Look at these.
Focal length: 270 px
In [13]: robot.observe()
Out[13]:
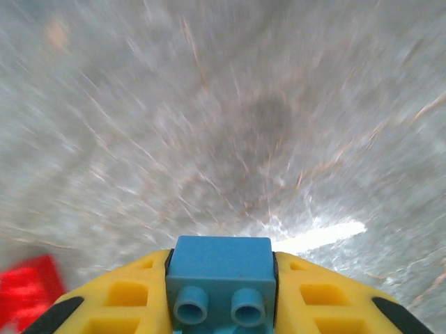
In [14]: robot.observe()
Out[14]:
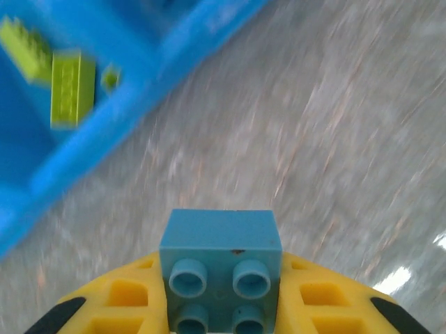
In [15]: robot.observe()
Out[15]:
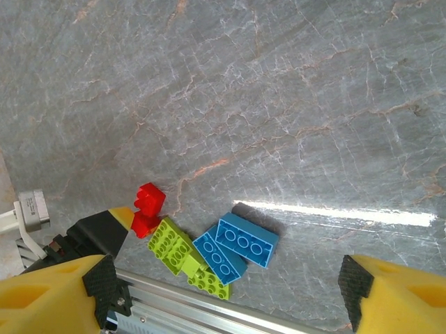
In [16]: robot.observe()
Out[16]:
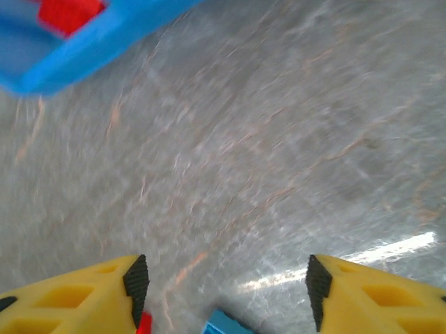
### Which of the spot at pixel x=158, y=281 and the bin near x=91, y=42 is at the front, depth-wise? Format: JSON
{"value": "bin near x=91, y=42"}

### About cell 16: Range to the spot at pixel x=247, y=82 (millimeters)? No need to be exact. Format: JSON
{"value_mm": 225}

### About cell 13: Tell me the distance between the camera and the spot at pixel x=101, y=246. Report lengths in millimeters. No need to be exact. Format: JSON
{"value_mm": 193}

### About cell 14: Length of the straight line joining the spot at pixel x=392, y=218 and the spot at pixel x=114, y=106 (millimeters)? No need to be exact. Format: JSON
{"value_mm": 217}

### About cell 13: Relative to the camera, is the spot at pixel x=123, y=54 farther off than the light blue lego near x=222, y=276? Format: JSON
{"value": true}

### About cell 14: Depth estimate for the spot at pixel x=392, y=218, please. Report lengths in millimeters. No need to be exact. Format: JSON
{"value_mm": 195}

